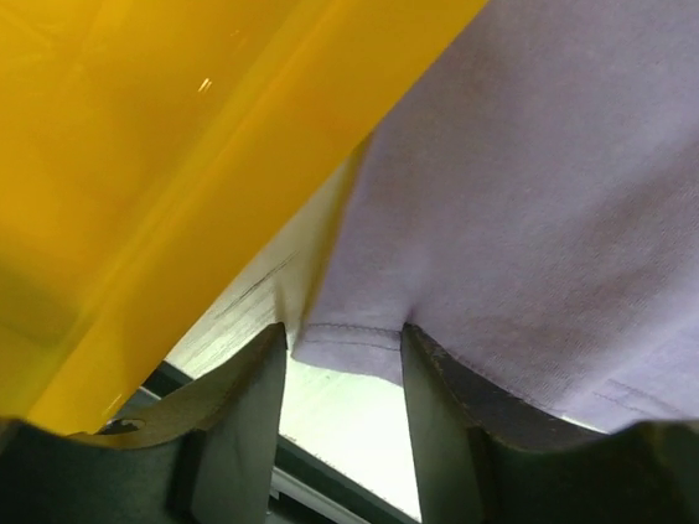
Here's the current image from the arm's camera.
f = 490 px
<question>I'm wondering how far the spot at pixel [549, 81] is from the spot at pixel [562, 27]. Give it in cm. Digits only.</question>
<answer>1.1</answer>
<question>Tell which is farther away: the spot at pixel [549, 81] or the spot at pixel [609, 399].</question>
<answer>spot at pixel [609, 399]</answer>
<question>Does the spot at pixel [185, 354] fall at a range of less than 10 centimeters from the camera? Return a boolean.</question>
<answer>false</answer>
